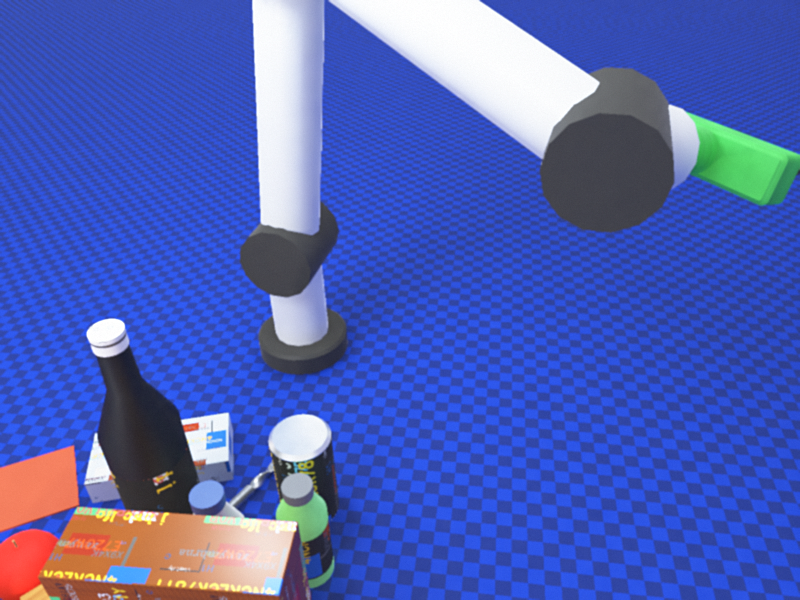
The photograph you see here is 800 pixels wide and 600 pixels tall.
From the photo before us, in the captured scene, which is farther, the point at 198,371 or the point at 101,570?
the point at 198,371

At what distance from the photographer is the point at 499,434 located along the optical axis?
0.885m

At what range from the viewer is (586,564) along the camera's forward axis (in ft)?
2.406

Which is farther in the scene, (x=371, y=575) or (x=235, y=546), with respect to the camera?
(x=371, y=575)

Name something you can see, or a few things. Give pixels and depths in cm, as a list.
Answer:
- bottle (310, 525): 66.5 cm

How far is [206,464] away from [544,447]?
1.354 ft

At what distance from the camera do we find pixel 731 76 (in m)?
1.972

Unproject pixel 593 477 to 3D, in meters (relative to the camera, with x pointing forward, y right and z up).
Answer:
(0.826, 0.232, -0.213)

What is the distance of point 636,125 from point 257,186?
1094 mm

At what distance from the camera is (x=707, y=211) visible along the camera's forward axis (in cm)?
134.2

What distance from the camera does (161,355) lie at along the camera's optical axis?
1028 mm

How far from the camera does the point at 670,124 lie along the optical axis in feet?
1.787

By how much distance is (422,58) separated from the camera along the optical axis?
60.9 cm

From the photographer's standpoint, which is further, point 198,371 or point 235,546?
point 198,371

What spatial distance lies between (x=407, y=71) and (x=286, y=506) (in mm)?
1671

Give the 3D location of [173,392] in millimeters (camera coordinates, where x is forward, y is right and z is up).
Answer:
(963, -316, -129)

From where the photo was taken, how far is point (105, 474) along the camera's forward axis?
802mm

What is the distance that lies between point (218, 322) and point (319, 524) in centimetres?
50.3
